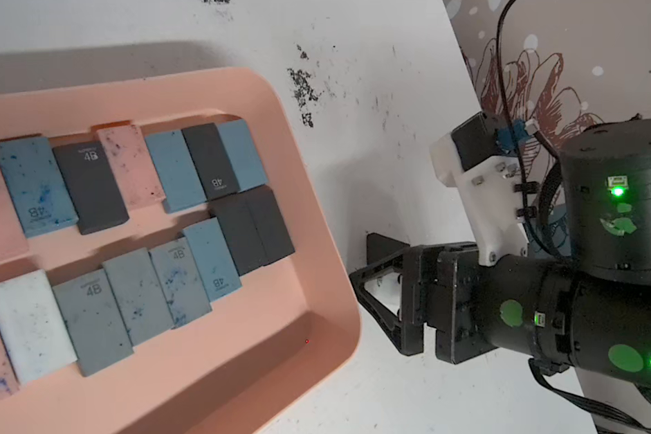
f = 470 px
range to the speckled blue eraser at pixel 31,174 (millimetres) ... 231
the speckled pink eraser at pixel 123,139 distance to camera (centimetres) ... 27
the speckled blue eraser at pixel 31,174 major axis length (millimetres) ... 46
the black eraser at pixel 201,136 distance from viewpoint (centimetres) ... 30
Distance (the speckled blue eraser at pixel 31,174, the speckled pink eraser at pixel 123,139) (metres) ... 0.05
